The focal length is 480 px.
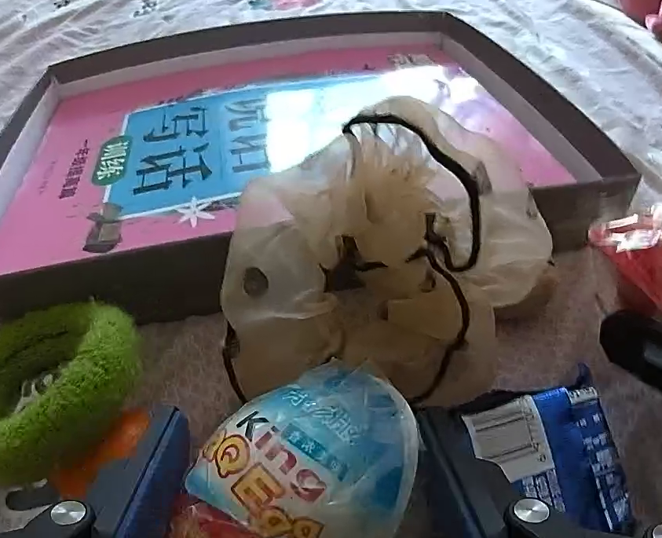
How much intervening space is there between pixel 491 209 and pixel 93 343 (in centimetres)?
11.0

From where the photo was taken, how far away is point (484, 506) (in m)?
0.076

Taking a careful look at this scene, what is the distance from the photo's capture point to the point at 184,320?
0.560 ft

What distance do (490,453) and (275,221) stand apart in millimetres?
84

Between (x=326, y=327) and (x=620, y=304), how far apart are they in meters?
0.097

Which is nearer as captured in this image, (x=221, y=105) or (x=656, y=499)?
(x=656, y=499)

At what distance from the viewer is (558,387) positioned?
12.9cm

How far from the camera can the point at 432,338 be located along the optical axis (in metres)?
0.134

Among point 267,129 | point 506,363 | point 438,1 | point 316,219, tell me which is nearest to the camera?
point 316,219

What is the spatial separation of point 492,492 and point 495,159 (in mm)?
72

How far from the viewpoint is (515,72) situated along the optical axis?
0.265 meters

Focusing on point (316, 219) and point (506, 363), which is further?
point (506, 363)

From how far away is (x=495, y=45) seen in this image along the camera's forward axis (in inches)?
11.08

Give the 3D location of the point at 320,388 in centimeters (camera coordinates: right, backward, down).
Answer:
(-0.2, -10.8, 2.7)

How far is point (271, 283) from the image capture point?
0.126 metres

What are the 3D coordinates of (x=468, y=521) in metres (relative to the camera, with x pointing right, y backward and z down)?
(0.024, -0.073, 0.043)

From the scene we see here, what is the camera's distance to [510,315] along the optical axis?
16.7 cm

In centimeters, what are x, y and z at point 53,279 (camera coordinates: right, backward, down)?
(-9.4, -14.5, 0.3)

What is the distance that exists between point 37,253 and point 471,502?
0.200 metres

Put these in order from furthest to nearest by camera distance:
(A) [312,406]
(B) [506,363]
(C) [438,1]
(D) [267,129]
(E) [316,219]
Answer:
(C) [438,1] > (D) [267,129] > (B) [506,363] > (E) [316,219] > (A) [312,406]

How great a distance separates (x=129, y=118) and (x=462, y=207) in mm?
238

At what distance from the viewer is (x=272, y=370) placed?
0.138m
